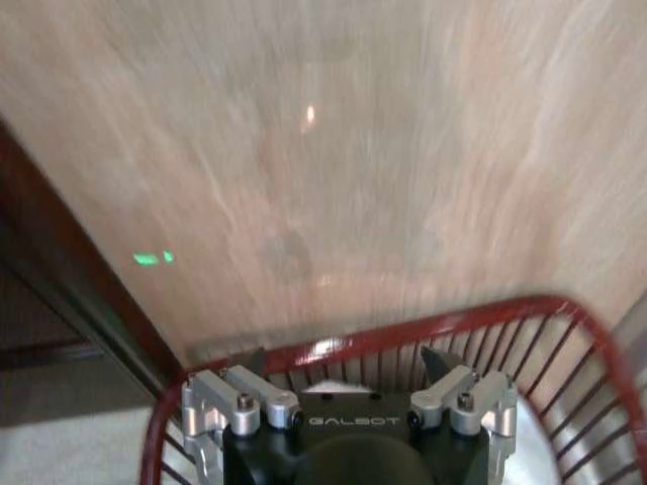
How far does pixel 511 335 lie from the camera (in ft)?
1.172
